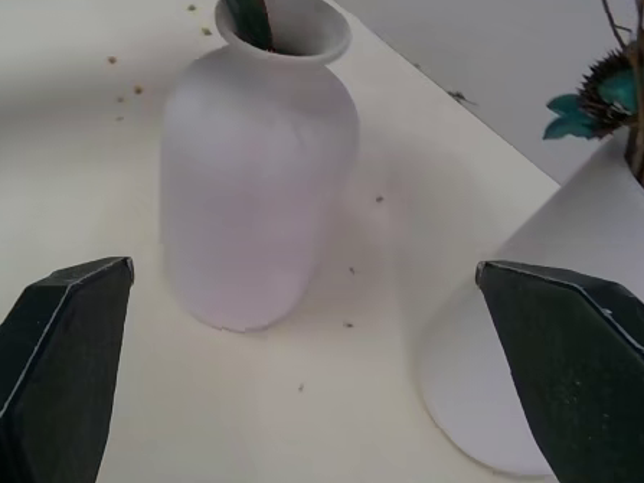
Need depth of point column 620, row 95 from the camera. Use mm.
164 mm
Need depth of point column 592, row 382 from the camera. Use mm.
77 mm
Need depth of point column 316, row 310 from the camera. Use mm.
293 mm
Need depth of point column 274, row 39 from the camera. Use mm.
206 mm
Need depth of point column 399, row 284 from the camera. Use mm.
318 mm
